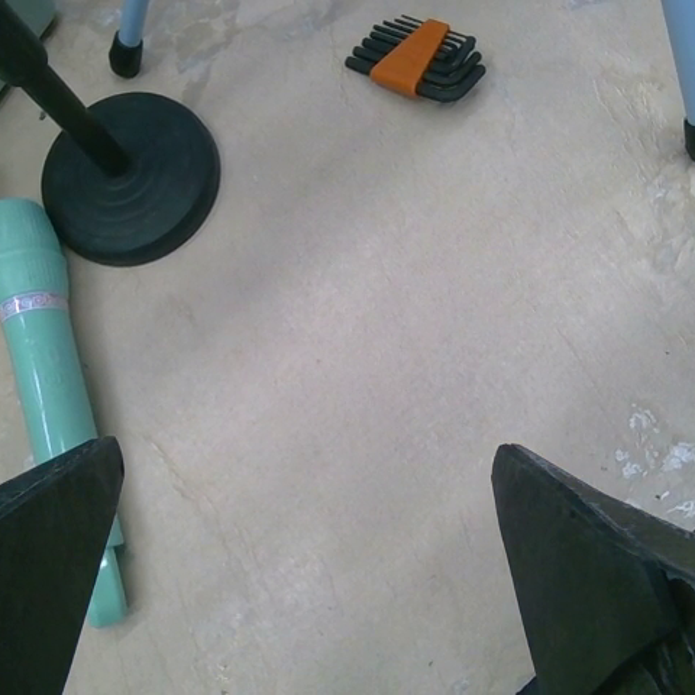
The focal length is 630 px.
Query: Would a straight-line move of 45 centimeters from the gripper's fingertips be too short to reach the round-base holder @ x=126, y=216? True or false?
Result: false
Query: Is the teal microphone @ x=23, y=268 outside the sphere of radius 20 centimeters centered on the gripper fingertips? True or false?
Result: true
